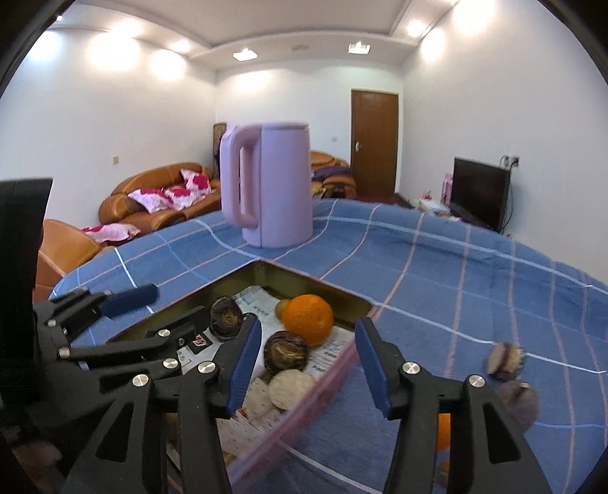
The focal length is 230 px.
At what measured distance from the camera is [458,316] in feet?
0.74

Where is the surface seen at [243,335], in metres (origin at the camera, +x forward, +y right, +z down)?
(0.098, -0.028, 0.033)

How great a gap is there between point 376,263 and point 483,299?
172 mm

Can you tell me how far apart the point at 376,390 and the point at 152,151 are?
3.41 metres

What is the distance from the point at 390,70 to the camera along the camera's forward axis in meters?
2.98

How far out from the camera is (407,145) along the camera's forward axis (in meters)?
3.33

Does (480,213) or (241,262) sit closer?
(241,262)

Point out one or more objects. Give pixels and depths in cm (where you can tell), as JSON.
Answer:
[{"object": "door", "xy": [374, 140], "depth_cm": 365.9}, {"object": "small orange", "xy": [442, 431]}, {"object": "lilac kettle", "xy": [277, 182], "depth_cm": 35.2}]

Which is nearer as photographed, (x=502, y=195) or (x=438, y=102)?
(x=502, y=195)

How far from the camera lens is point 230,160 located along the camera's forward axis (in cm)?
29.4

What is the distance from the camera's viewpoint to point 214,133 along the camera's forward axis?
374.1 centimetres

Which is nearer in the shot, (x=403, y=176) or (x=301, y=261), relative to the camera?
(x=301, y=261)

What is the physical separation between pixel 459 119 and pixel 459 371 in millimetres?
2502

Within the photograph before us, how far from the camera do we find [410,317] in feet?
0.77

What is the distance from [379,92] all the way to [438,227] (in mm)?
4278

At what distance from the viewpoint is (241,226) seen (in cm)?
35.7

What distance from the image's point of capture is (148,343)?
92 mm

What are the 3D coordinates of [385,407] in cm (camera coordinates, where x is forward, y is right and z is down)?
(6.3, 2.6, 4.8)
